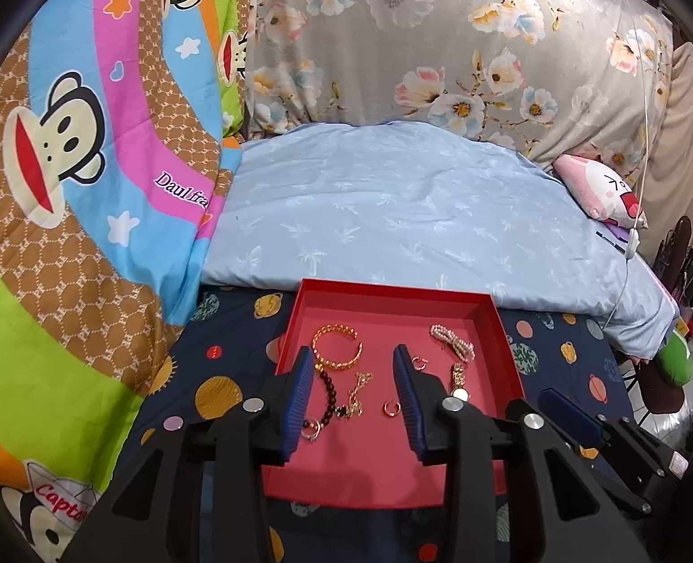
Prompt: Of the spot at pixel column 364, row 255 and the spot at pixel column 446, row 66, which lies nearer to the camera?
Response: spot at pixel column 364, row 255

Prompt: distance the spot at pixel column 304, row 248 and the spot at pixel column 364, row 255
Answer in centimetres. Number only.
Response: 8.6

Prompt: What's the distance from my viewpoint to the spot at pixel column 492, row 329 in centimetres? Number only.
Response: 30.0

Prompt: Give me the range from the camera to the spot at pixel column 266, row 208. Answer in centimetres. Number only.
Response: 46.5

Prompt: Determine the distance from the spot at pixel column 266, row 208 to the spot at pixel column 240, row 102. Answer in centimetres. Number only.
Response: 53.1

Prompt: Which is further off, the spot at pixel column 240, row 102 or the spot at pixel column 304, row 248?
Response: spot at pixel column 240, row 102

